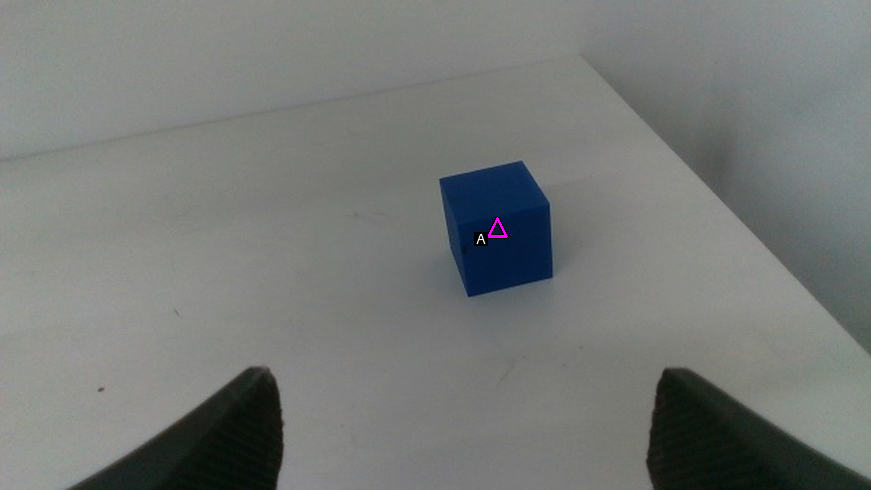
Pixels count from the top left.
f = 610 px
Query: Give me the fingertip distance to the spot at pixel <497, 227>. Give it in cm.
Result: 21.0 cm
